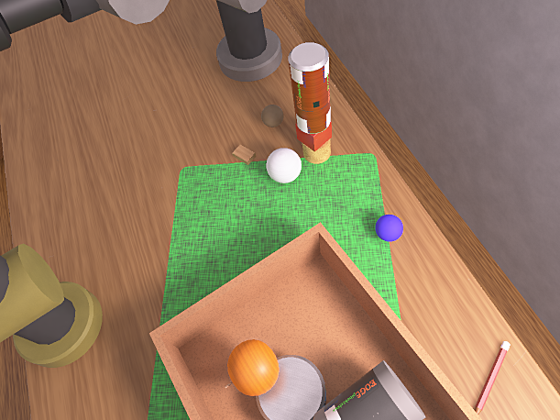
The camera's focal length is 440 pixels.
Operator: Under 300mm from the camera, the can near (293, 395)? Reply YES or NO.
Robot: NO.
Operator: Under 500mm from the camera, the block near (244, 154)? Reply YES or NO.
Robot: NO.
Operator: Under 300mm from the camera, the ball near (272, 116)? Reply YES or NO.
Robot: NO.
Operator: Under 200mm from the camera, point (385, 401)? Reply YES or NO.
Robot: NO.
